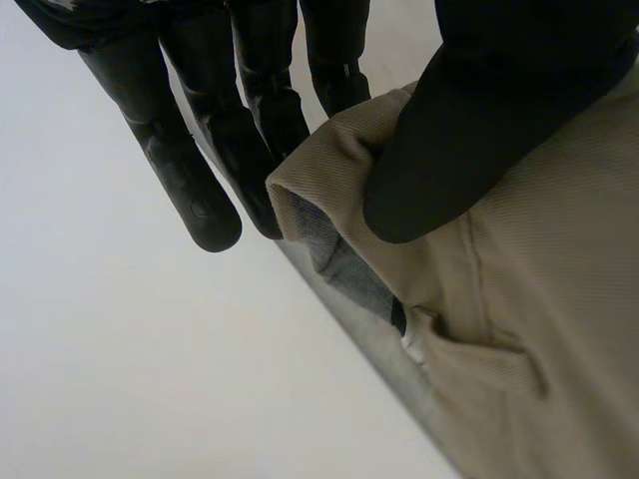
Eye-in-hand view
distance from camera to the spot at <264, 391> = 65.6 cm
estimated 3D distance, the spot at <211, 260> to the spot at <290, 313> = 16.7 cm
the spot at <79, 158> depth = 71.6 cm
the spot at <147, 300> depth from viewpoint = 69.0 cm
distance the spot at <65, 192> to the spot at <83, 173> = 4.8 cm
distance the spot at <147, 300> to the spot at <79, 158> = 29.4 cm
